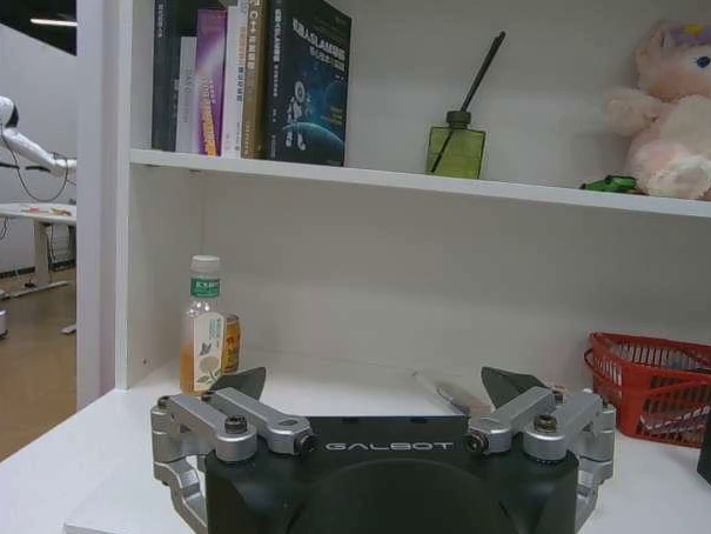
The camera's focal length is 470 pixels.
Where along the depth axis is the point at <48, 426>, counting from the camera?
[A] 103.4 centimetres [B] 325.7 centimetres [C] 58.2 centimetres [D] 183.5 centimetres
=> D
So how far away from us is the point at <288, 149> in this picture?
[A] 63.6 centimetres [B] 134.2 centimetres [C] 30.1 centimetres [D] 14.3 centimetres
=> A
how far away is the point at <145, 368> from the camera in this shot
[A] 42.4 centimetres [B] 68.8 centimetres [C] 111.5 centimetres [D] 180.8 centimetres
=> B
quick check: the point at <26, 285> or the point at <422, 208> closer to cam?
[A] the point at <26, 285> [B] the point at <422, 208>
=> B
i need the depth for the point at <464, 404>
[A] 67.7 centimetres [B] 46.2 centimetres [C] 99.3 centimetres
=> A
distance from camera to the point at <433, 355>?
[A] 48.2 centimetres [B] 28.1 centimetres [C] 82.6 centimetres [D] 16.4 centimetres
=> C
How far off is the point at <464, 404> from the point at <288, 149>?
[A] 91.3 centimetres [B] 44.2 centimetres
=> B
